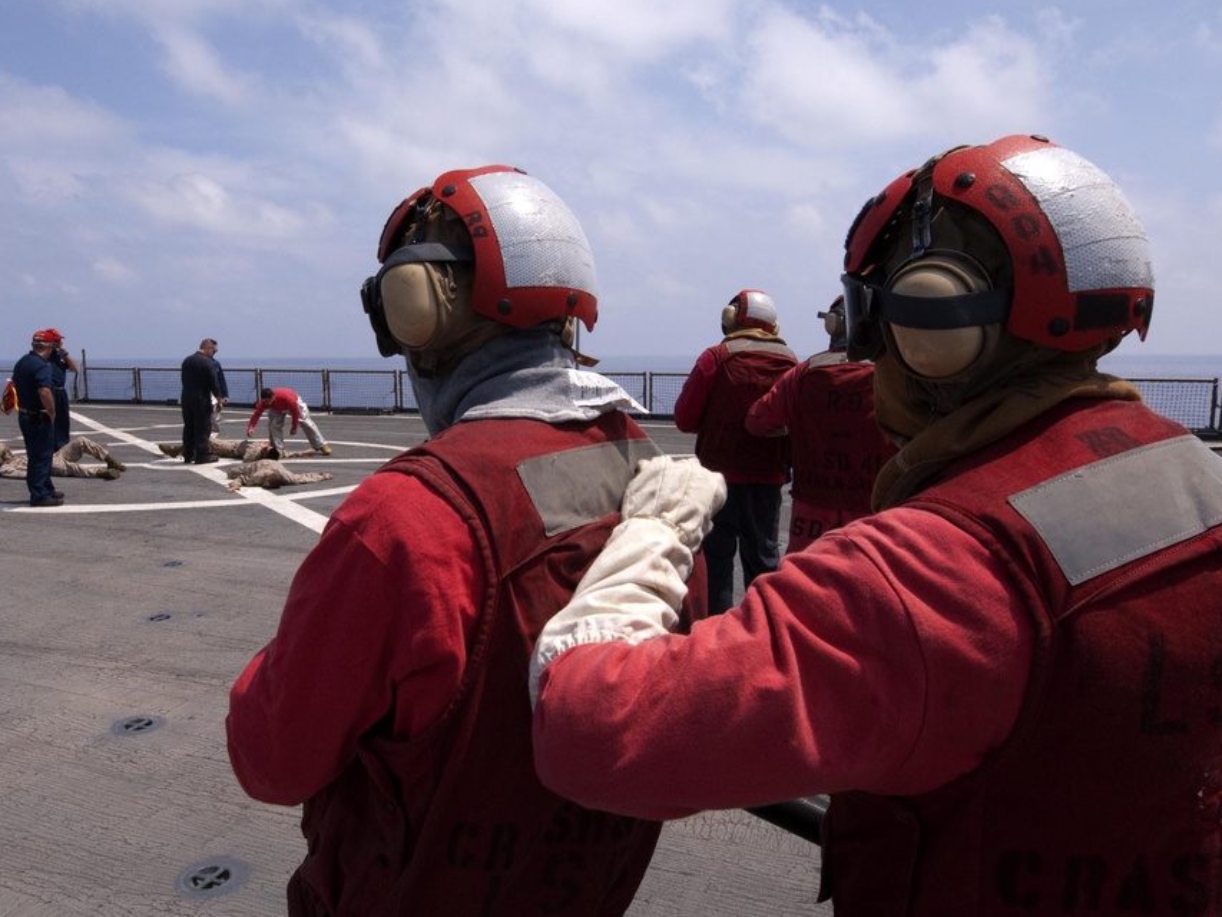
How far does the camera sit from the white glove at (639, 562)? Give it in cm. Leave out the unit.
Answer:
105.2
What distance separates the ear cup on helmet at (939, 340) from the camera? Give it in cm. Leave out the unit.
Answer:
97.9
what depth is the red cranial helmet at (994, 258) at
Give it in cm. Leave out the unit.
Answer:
98.6
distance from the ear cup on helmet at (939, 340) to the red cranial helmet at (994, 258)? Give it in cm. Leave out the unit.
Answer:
8.7
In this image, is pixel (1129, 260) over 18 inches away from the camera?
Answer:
Yep.
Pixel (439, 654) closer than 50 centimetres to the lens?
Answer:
Nope.
